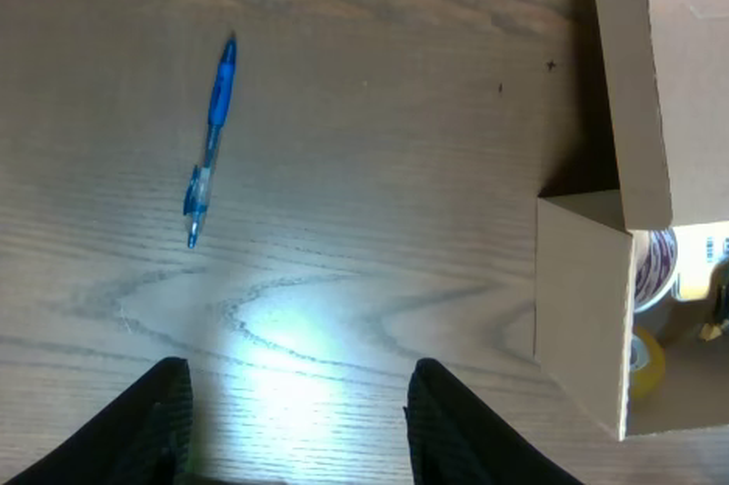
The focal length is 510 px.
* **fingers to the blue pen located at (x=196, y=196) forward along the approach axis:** 24.5 cm.
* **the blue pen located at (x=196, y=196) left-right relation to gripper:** Left.
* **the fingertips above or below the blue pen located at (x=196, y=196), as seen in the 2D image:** Below.
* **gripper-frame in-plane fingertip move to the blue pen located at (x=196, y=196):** Left 6.8 cm, then down 7.6 cm.
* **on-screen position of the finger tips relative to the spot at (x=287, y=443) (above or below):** Above.
